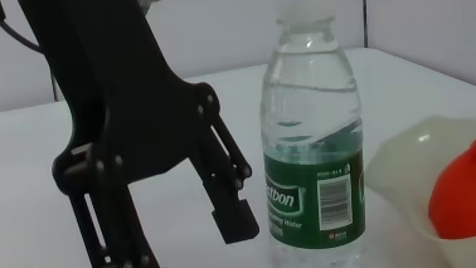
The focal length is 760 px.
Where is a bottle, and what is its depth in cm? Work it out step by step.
Location: (312, 102)
Edges: (262, 138), (361, 133)
Span in the image = sqrt((361 - 262)**2 + (138 - 133)**2) = 99 px
True span ~ 5.7 cm
Depth = focal length * true span / span in the image = 760 * 5.7 / 99 = 43.8 cm
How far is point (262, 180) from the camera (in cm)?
61.0
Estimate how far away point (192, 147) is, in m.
0.350
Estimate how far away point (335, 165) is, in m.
0.430
